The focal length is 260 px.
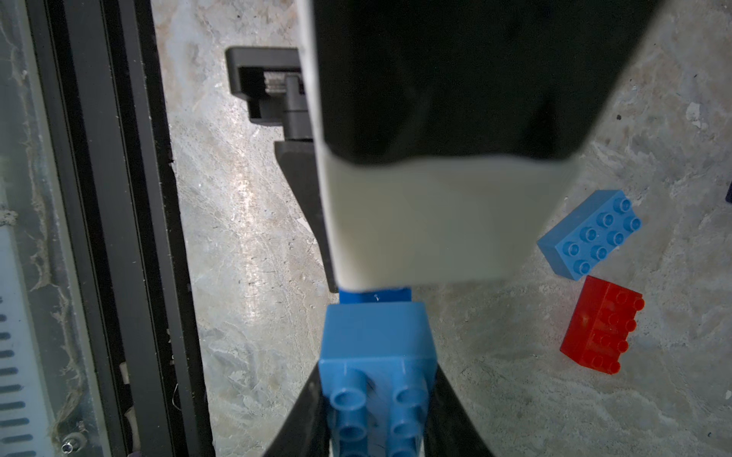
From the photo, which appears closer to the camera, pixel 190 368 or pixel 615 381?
pixel 190 368

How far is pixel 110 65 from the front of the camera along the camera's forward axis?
15.5 cm

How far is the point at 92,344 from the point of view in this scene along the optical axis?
16.9 centimetres

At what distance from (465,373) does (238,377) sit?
171 mm

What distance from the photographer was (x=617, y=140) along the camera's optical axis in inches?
7.87

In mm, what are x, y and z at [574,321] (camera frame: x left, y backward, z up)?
(-162, -208, -73)

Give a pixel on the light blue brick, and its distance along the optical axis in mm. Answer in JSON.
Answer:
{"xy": [376, 348], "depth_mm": 74}

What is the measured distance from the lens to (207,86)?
16.3cm

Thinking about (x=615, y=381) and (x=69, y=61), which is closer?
(x=69, y=61)

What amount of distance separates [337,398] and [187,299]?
6.26 inches

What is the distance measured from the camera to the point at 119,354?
17.7 centimetres

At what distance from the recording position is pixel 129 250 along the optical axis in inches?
6.55

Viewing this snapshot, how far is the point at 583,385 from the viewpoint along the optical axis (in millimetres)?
219

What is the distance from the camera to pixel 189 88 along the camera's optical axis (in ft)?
0.532

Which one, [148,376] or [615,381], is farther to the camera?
[615,381]

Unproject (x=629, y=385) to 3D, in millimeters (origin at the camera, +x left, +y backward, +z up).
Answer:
(-224, -225, -132)

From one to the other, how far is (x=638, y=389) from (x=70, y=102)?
0.470m

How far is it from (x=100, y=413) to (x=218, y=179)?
6.58 inches
